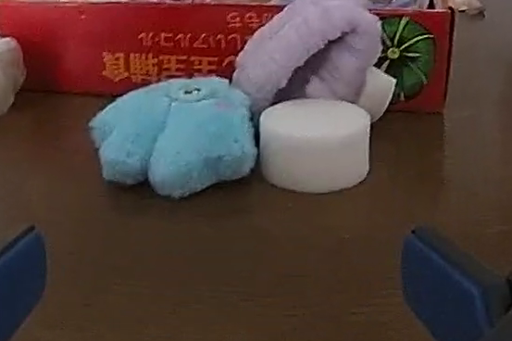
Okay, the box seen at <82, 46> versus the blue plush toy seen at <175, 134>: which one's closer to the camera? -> blue plush toy
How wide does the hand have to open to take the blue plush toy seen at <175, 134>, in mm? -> 80
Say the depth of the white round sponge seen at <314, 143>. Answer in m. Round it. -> 0.33
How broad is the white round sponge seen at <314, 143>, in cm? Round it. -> 6
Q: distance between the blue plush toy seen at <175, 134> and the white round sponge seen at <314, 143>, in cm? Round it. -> 7
